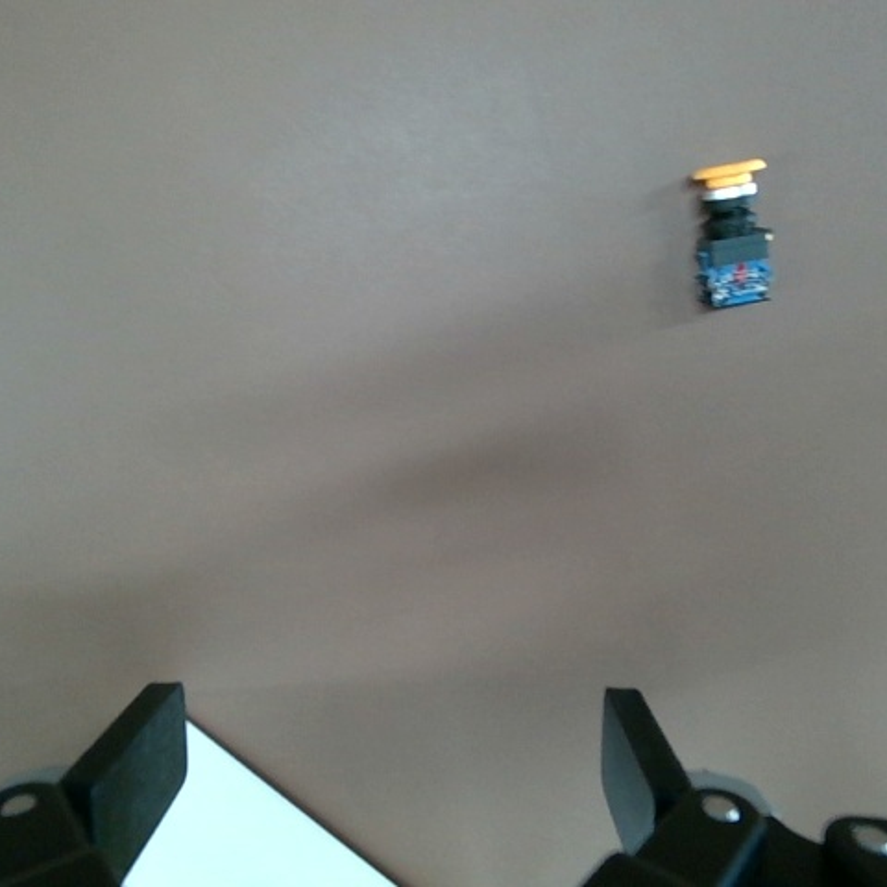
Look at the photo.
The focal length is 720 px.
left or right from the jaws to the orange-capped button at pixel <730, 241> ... right
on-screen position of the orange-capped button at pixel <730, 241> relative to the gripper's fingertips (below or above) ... above
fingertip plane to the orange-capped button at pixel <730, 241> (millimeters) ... 261
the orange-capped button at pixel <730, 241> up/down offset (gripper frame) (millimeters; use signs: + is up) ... 148
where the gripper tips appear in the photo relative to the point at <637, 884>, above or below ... above
